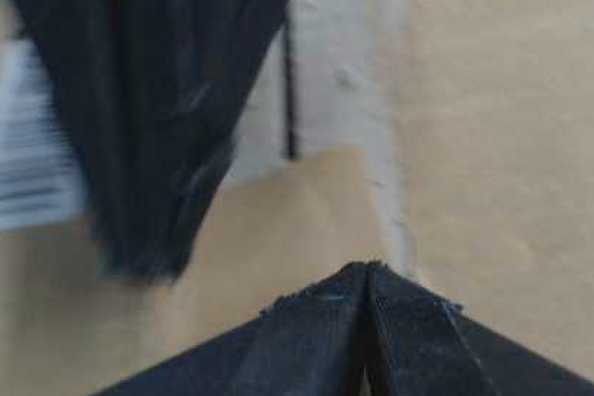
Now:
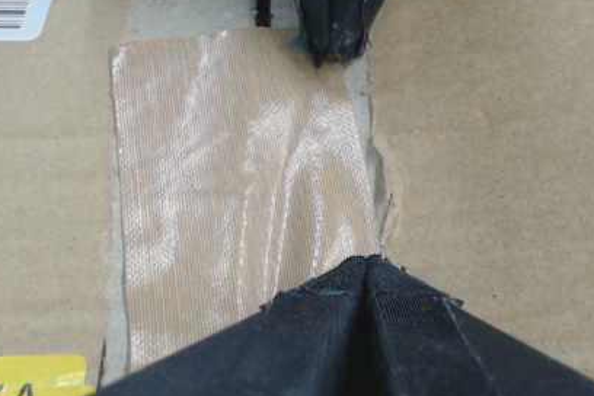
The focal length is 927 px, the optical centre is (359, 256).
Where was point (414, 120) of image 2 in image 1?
hidden
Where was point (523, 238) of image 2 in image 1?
out of view
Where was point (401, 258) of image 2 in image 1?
out of view
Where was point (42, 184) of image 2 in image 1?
out of view
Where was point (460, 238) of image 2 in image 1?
out of view
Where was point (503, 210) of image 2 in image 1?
out of view
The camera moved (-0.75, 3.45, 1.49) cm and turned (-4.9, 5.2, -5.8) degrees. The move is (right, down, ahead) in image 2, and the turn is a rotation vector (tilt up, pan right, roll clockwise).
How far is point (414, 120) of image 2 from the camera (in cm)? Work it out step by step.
Match in image 1: hidden, so can't triangulate
Estimated depth ≈ 16.0 cm
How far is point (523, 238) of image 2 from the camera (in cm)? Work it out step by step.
Match in image 1: out of view, so can't triangulate
Estimated depth ≈ 14.9 cm
